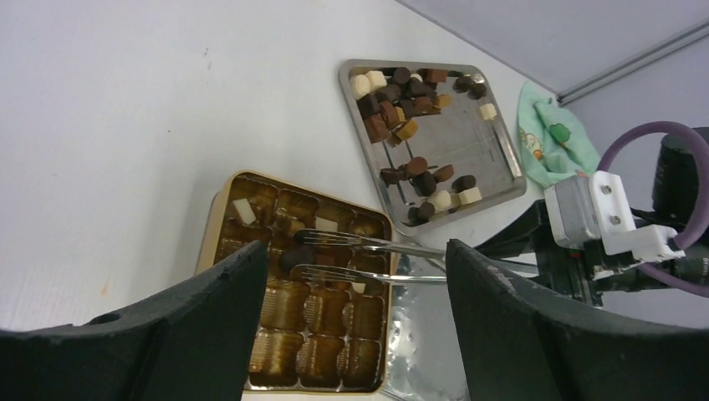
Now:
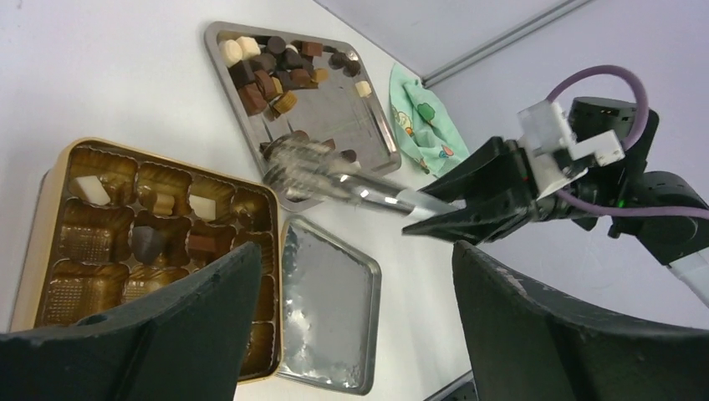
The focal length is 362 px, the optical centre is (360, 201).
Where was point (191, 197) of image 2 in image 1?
[317, 219]
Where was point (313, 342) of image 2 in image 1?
[418, 365]
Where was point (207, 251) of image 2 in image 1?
[327, 268]
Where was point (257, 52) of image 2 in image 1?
[384, 84]
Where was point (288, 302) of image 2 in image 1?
[396, 324]
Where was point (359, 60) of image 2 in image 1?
[485, 82]
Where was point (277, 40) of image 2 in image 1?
[402, 71]
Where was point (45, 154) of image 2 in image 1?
[216, 180]
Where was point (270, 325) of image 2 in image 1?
[377, 344]
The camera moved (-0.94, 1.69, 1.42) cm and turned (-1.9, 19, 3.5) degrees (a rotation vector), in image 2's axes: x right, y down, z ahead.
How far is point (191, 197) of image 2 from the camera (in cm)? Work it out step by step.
Same point in image 1: (317, 219)
Lens distortion: small
With the camera's turn undone = (317, 219) rotated by (1.9, -19, -3.5) degrees = (186, 215)
Parallax in y = 215 - 197 = 18 px
Pixels from centre = 215 - 201 = 14 px
Depth = (focal length * move down - pixels from centre * move ahead) / parallax = (362 * 1.69 - 14 * 1.42) / 18 = (611.78 - 19.88) / 18 = 591.9 / 18 = 32.9 cm
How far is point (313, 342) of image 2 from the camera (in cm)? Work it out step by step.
Same point in image 1: (418, 365)
Lens distortion: small
With the camera's turn undone = (418, 365) rotated by (1.9, -19, -3.5) degrees = (306, 350)
Parallax in y = 350 - 342 = 8 px, too small to triangulate
Depth: about 42.3 cm
